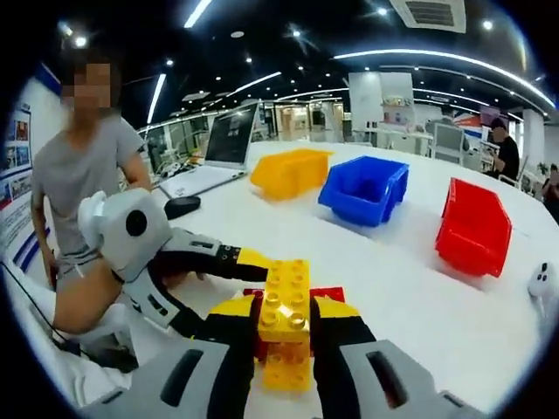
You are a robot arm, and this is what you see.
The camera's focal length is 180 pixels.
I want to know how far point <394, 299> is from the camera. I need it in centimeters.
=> around 14.8 centimeters
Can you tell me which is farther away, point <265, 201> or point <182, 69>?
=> point <182, 69>
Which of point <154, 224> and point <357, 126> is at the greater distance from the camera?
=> point <357, 126>
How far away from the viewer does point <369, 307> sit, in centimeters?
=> around 14.8 centimeters
